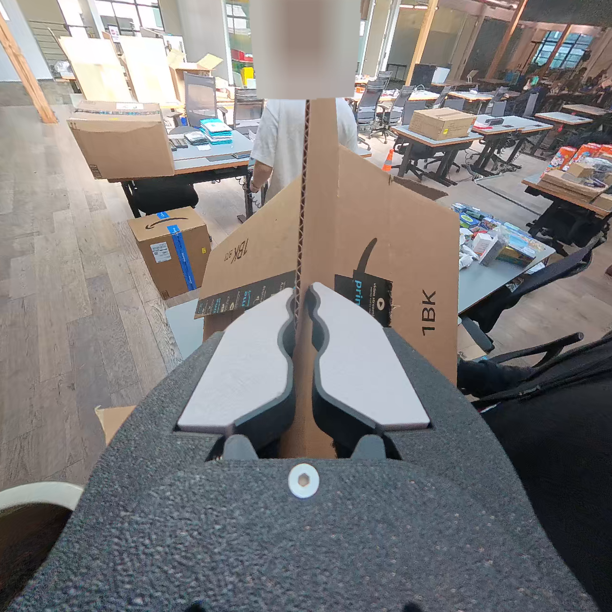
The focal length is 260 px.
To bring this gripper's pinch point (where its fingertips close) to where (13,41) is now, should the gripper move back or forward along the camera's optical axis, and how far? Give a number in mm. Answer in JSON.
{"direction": "forward", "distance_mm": 3757}

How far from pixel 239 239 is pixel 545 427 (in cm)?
47.4

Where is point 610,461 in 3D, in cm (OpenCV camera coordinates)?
(32.2, 16.4, 27.1)

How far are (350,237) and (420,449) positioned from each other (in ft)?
0.514

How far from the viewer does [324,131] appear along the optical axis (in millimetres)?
132

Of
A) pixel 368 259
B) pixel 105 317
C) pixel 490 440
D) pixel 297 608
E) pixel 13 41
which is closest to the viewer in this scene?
pixel 297 608

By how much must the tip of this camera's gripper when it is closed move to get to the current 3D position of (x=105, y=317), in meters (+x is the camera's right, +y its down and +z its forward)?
(-1.531, 0.098, 1.816)

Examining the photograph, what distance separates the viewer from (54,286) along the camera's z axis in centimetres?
211.9

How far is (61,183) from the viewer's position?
3.261 metres

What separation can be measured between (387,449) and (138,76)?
4602 millimetres

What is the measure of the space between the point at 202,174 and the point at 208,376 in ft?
7.686

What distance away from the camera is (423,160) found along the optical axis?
4.640 m

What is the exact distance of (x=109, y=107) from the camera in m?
1.594

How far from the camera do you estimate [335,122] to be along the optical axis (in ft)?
0.448

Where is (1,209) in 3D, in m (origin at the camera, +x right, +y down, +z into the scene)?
(-3.299, -1.043, 2.778)

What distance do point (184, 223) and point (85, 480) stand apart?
163.1cm

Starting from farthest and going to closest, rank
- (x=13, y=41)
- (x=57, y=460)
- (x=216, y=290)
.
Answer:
(x=13, y=41) > (x=57, y=460) > (x=216, y=290)

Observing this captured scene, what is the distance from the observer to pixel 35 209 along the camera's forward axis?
2.819 meters

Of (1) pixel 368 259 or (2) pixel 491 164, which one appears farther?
(2) pixel 491 164

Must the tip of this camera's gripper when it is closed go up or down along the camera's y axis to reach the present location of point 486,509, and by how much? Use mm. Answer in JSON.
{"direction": "down", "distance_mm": 48}

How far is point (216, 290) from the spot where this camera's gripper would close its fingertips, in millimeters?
177

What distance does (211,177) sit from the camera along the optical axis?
2.049 metres

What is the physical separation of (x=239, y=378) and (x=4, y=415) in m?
2.267

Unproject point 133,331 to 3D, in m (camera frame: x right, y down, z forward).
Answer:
(-1.280, 0.186, 1.904)

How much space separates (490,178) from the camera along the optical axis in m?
4.684

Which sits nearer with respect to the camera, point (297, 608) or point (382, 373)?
point (297, 608)

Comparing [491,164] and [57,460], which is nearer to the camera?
[57,460]
